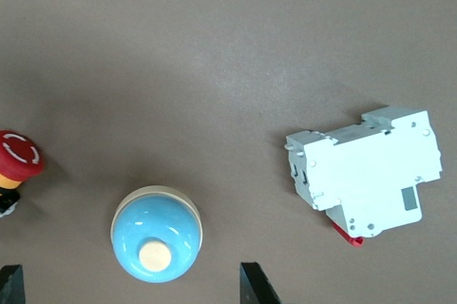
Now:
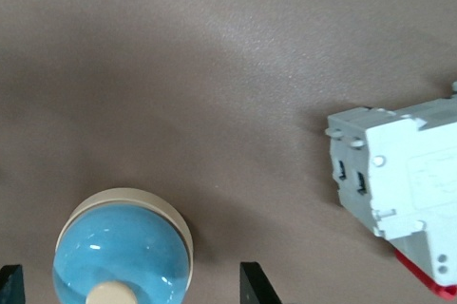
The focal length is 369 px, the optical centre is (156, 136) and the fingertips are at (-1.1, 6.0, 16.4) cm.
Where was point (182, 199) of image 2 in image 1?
[194, 192]
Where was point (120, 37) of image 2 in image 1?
[152, 88]
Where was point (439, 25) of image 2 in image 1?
[351, 79]
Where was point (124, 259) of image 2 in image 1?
[160, 228]
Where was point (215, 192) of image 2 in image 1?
[215, 186]
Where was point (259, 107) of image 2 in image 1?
[243, 131]
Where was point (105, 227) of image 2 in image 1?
[145, 210]
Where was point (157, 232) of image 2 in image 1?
[179, 212]
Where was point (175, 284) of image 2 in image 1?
[192, 243]
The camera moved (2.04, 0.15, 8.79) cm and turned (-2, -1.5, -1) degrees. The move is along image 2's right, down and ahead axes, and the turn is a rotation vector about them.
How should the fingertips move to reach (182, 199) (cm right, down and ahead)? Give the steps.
Match in image 1: (194, 192)
Lens distortion: small
With the camera's turn undone = (194, 192) rotated by (2, 1.5, 1) degrees = (203, 180)
Shift in x = 203 - 182 = 21 px
Pixels from centre = 203 - 156 = 47 px
Depth = (focal length * move right - pixels from centre * move ahead) / shift = (369 * 2.04 - 47 * 8.79) / 21 = (752.76 - 413.13) / 21 = 339.63 / 21 = 16.2 cm
Right of the camera = (x - centre x) * depth / focal length = (182 - 156) * 16.2 / 369 = 1.1 cm
Down from the camera = (y - centre y) * depth / focal length = (199 - 136) * 16.2 / 369 = 2.8 cm
Offset = (right, down, depth) - fingertips = (1.1, 2.8, 16.2) - (-1.1, 6.0, 16.4) = (2.2, -3.2, -0.2) cm
Between the fingers? no
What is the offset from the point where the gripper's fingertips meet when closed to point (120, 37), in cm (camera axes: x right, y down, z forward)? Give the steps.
Match in image 1: (152, 88)
Lens distortion: small
With the camera's turn undone = (152, 88) rotated by (2, 1.5, 1) degrees = (163, 75)
Shift in x = 163 - 120 = 43 px
Pixels from centre = 163 - 156 = 7 px
Depth = (focal length * move right - pixels from centre * move ahead) / shift = (369 * 2.04 - 7 * 8.79) / 43 = (752.76 - 61.53) / 43 = 691.23 / 43 = 16.1 cm
Right of the camera = (x - centre x) * depth / focal length = (120 - 156) * 16.1 / 369 = -1.6 cm
Down from the camera = (y - centre y) * depth / focal length = (37 - 136) * 16.1 / 369 = -4.3 cm
Offset = (right, down, depth) - fingertips = (-1.6, -4.3, 16.1) - (-1.1, 6.0, 16.4) = (-0.5, -10.3, -0.3) cm
Between the fingers? no
